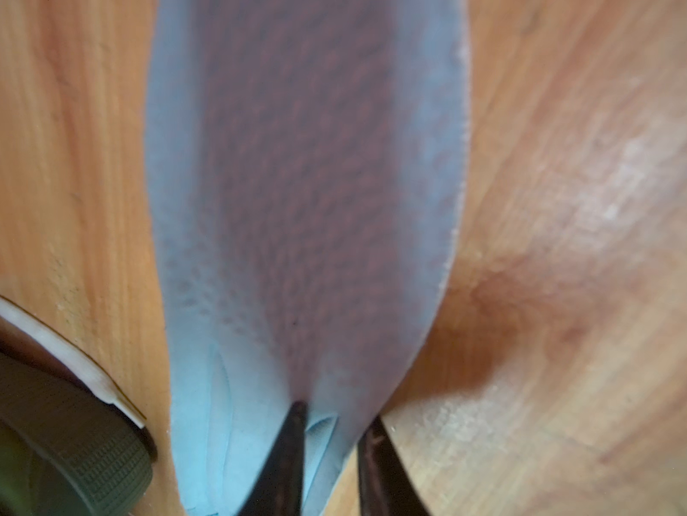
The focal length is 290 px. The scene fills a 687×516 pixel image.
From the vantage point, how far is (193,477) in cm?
13.9

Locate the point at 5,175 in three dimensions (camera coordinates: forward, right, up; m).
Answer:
(0.118, -0.146, 0.033)

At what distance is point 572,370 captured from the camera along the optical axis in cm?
7.0

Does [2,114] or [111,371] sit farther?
[111,371]

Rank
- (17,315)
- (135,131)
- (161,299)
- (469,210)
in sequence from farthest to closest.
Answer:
(17,315), (161,299), (135,131), (469,210)

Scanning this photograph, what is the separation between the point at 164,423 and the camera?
0.153m

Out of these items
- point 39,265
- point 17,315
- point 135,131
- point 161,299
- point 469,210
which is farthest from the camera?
point 17,315

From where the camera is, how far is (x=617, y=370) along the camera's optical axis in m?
0.067

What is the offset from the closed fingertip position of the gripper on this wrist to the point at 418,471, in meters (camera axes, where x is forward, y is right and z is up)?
(0.004, 0.028, -0.018)

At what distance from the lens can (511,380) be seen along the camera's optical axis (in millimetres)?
76

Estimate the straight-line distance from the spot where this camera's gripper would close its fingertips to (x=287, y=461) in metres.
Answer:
0.028

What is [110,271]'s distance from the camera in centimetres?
11.8

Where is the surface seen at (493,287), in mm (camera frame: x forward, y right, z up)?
(69, 35, -6)

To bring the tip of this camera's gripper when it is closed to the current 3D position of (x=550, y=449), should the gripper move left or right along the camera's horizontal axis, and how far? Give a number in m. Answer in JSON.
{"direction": "right", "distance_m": 0.058}

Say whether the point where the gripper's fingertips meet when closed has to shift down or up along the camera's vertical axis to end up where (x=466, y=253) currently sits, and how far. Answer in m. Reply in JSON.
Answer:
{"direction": "up", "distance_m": 0.050}

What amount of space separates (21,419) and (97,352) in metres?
0.046

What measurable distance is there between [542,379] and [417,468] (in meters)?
0.052

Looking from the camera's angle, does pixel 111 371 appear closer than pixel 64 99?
No

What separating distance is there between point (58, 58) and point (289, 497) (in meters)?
0.134

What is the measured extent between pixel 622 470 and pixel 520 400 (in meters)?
0.028

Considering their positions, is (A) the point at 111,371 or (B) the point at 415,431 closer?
(B) the point at 415,431

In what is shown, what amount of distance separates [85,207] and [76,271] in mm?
37

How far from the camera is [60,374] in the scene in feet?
0.577

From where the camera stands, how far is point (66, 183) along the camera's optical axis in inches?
4.22

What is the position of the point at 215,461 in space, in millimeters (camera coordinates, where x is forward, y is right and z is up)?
(127, -57, -83)

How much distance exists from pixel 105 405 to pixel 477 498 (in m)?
0.187

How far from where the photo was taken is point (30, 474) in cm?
12.7
